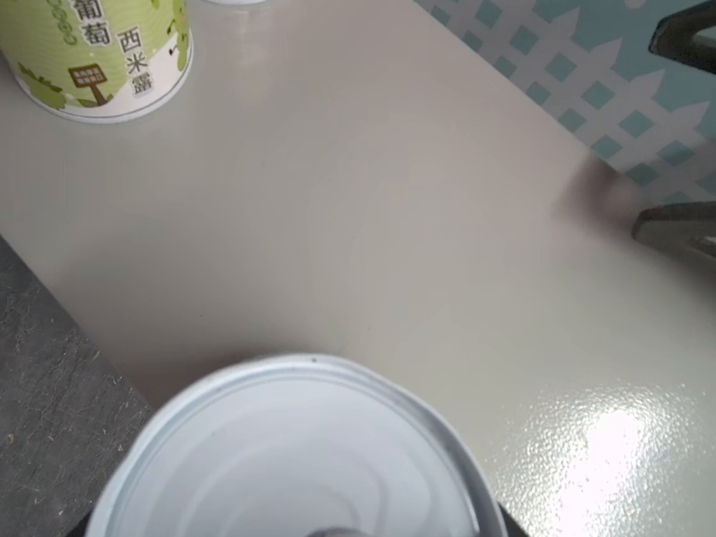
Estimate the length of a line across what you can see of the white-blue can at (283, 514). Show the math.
Actual size ≈ 7.1 cm
Endpoints: (92, 514), (501, 514)
Size in the image = 501 - 92 = 409 px
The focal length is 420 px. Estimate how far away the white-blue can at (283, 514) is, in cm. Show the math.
Distance from the camera = focal length · actual size / size in the image = 420 · 7.1 / 409 = 7.3 cm
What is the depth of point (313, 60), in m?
0.194
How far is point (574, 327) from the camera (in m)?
0.169
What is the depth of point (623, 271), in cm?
17.9
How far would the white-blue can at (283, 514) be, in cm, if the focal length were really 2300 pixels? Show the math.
Distance from the camera = focal length · actual size / size in the image = 2300 · 7.1 / 409 = 39.9 cm
